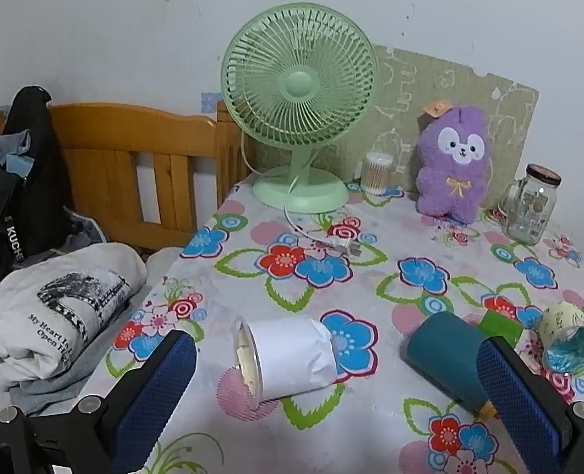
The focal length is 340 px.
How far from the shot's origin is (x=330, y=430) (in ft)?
0.815

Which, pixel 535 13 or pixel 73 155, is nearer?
pixel 535 13

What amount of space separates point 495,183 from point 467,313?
0.402 m

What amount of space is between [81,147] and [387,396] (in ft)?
2.883

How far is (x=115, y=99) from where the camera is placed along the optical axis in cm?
70.1

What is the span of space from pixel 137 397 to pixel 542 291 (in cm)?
54.3

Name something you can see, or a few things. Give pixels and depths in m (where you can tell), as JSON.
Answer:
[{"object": "small patterned cup", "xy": [565, 334]}, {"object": "teal cup", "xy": [447, 364], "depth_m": 0.266}, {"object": "white cup", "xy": [287, 364], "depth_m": 0.243}, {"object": "round table", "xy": [364, 447], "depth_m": 0.235}]

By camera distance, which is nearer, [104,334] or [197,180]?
[104,334]

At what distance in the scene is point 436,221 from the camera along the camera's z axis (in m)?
0.577

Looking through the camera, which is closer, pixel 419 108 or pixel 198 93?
pixel 419 108

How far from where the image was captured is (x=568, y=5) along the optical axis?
1.284ft

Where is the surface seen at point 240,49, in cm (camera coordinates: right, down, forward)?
(-7.8, -25.9, 41.6)

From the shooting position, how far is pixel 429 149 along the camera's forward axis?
1.877ft

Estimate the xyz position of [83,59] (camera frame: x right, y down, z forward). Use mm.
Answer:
(-551, -446, 659)

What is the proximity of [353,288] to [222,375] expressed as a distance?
0.195 m

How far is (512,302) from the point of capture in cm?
39.2

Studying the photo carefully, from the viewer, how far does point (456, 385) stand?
258mm

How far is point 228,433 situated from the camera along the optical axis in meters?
0.241
